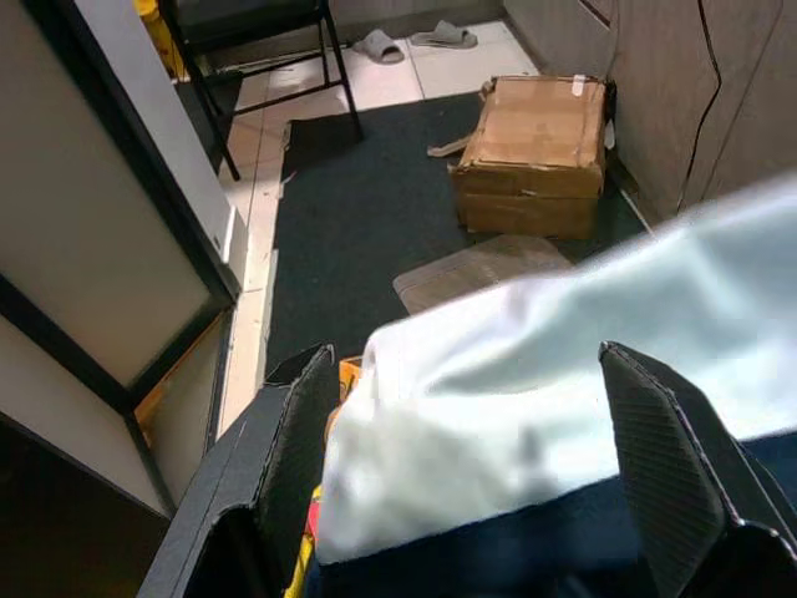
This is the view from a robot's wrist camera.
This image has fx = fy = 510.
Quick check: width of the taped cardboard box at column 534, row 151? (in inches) 10.8 in
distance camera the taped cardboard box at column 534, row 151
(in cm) 97.9 cm
